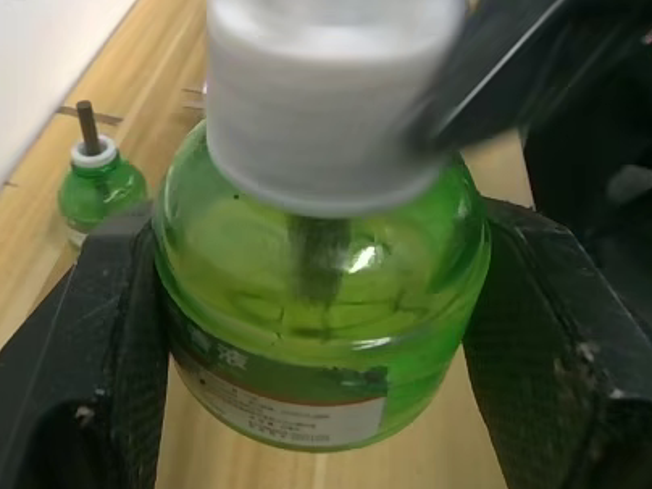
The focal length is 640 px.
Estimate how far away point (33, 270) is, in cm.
30.9
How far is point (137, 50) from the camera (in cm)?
47.1
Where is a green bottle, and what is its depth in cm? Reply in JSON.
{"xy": [323, 309], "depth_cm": 6.5}
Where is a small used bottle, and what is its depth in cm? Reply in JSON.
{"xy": [96, 191], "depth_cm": 30.4}
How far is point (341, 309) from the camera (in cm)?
6.5
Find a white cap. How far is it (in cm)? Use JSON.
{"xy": [330, 20], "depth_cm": 5.4}
